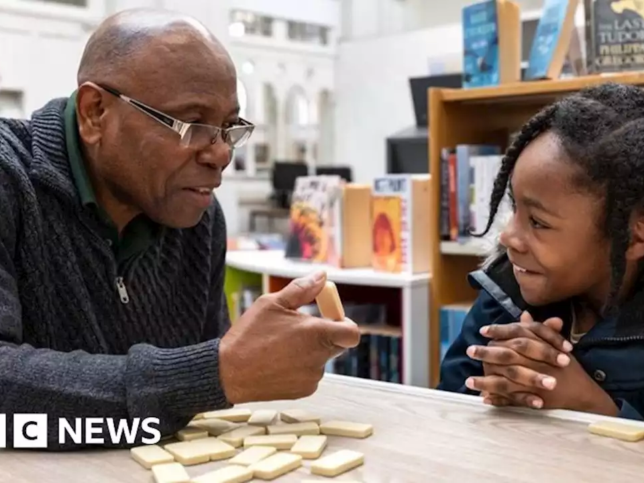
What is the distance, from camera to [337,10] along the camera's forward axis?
629 centimetres

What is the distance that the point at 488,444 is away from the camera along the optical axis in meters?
0.92

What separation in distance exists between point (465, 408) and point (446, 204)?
1.52 meters

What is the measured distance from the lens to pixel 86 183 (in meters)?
1.24

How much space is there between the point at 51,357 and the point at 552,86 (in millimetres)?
1636

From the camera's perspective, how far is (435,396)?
112cm

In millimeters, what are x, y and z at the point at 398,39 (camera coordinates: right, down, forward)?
(531, -1398, 5646)

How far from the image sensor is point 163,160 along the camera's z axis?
1.23m

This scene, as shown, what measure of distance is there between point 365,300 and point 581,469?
6.84 ft

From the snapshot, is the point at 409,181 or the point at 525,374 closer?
the point at 525,374

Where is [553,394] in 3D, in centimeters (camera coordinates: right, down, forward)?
(31, 20, 109)

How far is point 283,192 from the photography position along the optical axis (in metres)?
5.43

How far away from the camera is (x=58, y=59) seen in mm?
4604

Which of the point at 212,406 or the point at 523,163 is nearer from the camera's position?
the point at 212,406

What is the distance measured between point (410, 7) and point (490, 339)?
5.50 metres

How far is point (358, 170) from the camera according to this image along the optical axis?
6.01m

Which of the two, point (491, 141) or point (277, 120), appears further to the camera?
point (277, 120)

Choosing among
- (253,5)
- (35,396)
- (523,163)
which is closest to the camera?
(35,396)

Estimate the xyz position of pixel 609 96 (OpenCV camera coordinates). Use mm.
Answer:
(418, -211, 1181)

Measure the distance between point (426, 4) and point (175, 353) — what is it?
18.5 ft

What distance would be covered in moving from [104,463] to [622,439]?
0.58m

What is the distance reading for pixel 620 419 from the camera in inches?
39.3

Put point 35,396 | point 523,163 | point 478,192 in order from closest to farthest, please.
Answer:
1. point 35,396
2. point 523,163
3. point 478,192
